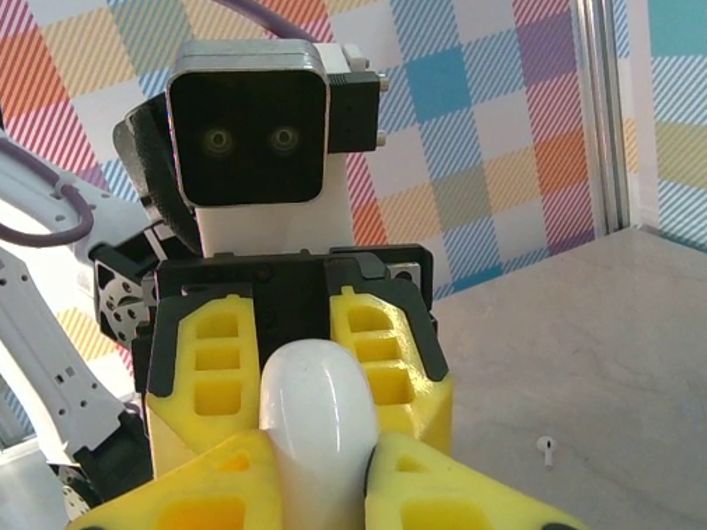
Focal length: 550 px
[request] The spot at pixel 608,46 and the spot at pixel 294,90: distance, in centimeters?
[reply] 83.2 cm
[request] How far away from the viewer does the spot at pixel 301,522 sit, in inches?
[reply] 2.5 in
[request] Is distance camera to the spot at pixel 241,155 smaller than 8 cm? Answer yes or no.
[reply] no
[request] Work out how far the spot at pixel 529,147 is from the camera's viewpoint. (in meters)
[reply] 0.871 m
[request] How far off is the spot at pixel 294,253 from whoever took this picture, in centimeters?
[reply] 18.0 cm
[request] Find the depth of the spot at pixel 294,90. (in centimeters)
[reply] 13.9 cm
